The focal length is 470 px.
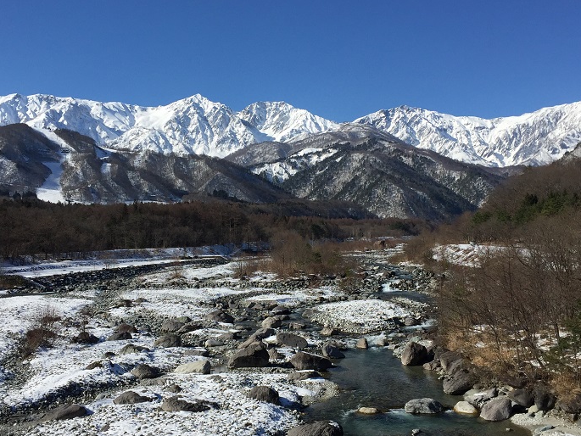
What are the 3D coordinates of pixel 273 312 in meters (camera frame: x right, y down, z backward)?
(-1.28, 7.13, -35.17)

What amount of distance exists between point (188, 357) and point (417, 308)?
18.9m

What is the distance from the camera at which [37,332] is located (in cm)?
2519

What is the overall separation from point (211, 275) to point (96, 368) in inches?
1853

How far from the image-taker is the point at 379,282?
51532mm

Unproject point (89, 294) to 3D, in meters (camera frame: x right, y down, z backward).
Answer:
(-20.34, 7.79, -47.12)

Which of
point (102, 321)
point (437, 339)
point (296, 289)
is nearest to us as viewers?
point (437, 339)

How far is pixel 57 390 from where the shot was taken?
17328 mm

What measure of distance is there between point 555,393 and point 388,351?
950 centimetres

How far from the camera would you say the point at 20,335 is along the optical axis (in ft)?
84.1

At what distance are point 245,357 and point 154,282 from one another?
130ft

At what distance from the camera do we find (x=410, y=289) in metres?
45.8

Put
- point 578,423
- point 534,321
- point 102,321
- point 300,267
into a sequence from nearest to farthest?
point 578,423 → point 534,321 → point 102,321 → point 300,267

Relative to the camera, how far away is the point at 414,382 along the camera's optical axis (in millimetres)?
18959

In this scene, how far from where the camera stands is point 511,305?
18026 millimetres

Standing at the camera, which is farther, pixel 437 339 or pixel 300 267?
pixel 300 267

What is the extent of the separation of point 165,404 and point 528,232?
2241cm

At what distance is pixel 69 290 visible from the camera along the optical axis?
165 feet

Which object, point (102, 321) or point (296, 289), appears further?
point (296, 289)

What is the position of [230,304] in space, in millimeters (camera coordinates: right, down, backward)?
(-5168, 7480, -40105)

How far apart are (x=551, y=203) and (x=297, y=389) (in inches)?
2155

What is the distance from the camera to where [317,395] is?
17443mm

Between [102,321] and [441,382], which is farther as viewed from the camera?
[102,321]
